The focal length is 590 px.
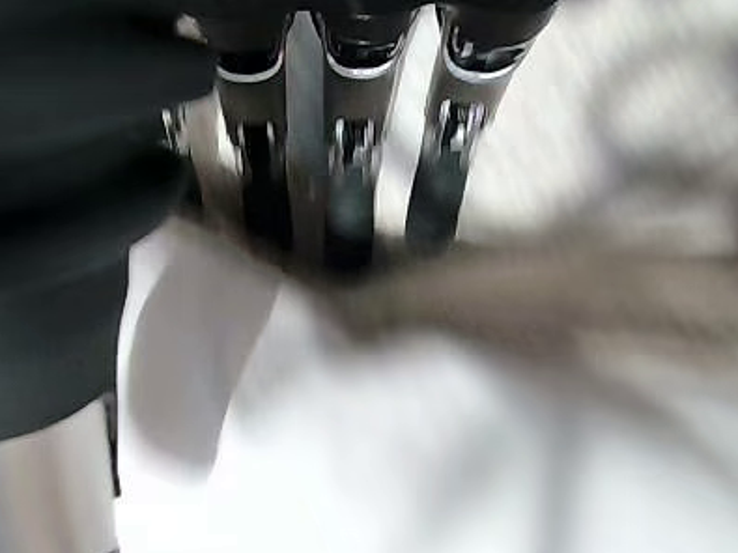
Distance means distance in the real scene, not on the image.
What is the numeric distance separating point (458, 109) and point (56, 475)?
0.110 m

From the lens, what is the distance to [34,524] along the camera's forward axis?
0.098 m

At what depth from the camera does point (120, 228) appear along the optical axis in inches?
2.68

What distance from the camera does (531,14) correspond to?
0.103 meters

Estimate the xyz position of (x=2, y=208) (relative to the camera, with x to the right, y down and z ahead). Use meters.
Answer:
(-0.038, -0.007, 0.058)

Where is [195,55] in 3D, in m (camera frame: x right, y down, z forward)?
(-0.019, -0.025, 0.067)

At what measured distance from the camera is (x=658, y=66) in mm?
175

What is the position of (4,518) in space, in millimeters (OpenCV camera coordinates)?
(-64, 42, 92)

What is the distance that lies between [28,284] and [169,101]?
2.6cm

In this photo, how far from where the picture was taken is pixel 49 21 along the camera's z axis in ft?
0.171

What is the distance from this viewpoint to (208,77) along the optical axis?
7.0cm

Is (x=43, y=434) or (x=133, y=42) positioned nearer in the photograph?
(x=133, y=42)

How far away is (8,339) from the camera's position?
6.8 cm

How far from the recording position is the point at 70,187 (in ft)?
0.205

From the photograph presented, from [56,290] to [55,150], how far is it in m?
0.019

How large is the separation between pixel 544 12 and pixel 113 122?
0.075 metres

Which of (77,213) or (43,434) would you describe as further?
(43,434)

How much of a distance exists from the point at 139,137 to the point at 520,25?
0.235 feet

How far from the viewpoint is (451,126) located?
0.472ft

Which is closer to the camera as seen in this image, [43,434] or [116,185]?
[116,185]
